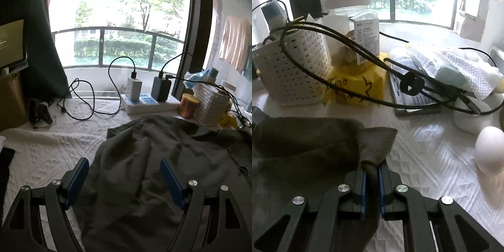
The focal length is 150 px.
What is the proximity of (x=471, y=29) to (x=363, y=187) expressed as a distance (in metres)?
1.88

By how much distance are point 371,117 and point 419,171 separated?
8.8 centimetres

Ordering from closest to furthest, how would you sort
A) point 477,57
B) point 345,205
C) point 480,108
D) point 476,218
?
point 345,205, point 476,218, point 480,108, point 477,57

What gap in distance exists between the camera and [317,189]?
0.412 ft

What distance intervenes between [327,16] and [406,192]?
7.72 inches

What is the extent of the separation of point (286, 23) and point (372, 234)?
288mm

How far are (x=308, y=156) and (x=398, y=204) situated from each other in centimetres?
10.6

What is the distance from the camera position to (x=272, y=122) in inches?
5.95

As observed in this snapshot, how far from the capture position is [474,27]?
109.2cm

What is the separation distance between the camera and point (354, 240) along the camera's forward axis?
9.7 cm

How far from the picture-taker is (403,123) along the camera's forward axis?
17.5cm

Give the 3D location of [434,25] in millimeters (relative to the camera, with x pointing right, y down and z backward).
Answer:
(685, -1180, -1331)

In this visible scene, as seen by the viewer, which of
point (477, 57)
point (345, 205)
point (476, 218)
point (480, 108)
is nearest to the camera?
point (345, 205)

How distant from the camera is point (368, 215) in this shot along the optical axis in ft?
0.36

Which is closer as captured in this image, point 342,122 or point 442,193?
point 442,193

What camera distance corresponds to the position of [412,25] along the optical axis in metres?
1.32

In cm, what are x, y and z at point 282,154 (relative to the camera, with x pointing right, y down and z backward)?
(-11.2, 3.4, -14.3)

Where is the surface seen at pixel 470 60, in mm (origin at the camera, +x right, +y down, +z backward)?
(145, -99, -175)

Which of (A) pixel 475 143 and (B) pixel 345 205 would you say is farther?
(A) pixel 475 143

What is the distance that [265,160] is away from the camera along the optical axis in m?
0.14

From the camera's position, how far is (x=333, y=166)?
0.13 metres

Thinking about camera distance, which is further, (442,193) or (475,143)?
(475,143)

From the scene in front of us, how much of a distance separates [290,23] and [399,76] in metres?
0.17
